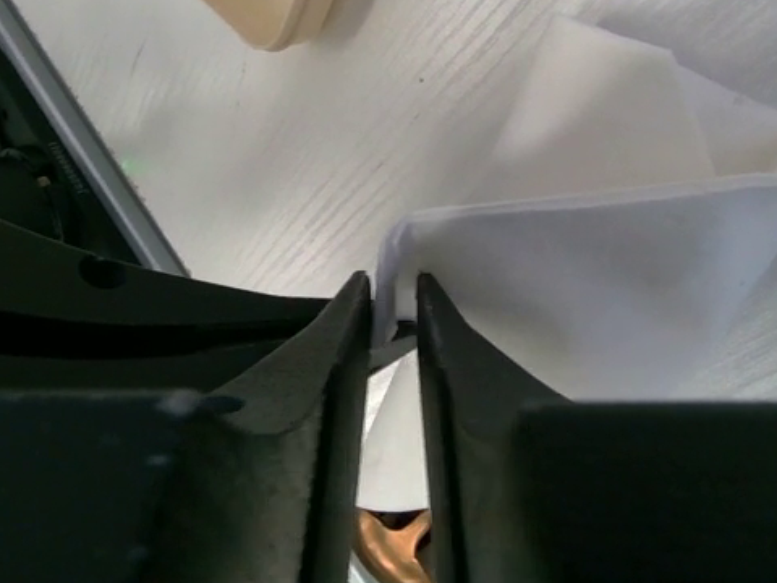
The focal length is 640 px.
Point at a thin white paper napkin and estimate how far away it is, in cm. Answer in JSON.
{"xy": [583, 280], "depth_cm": 12.8}
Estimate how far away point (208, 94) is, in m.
0.242
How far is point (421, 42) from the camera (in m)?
0.180
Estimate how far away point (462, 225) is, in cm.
12.7
